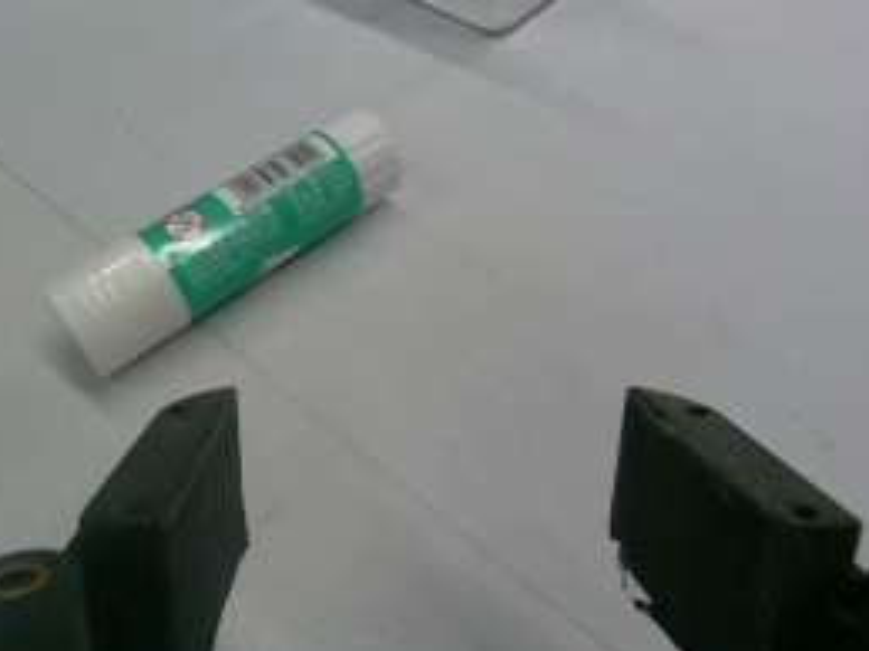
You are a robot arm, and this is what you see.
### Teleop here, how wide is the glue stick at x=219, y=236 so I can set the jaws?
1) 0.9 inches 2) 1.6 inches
1) 0.9 inches

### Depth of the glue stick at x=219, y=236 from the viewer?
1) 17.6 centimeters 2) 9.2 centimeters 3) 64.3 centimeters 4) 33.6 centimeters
1) 17.6 centimeters

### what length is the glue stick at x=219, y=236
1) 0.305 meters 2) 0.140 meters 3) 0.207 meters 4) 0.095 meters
4) 0.095 meters

